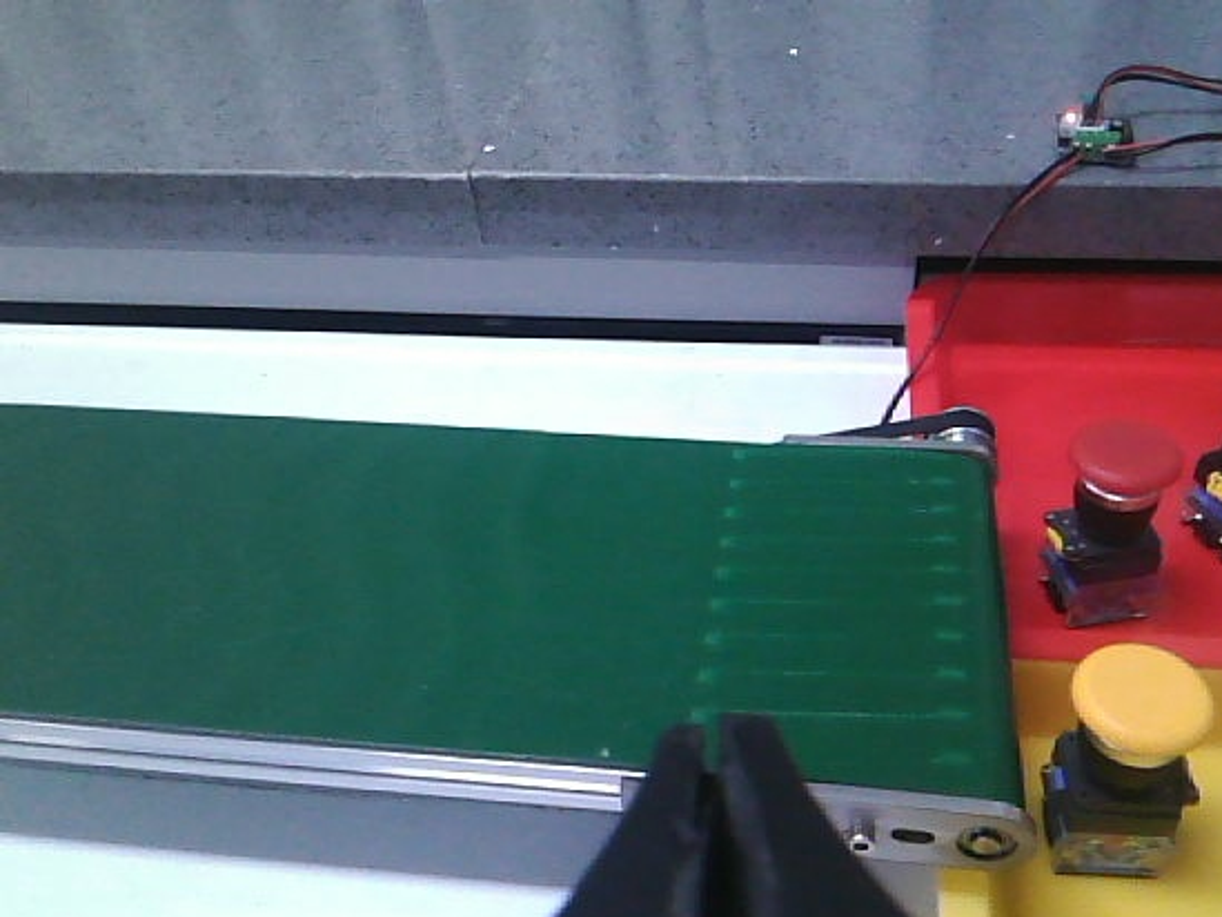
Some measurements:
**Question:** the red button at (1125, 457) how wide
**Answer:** The width of the red button at (1125, 457) is 3.6 cm.

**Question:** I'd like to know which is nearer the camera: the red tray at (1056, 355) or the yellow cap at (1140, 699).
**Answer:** Of the red tray at (1056, 355) and the yellow cap at (1140, 699), the lower depth value goes to the yellow cap.

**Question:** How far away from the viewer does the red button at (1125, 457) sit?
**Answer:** The distance between the lens and the red button at (1125, 457) is 38.8 cm.

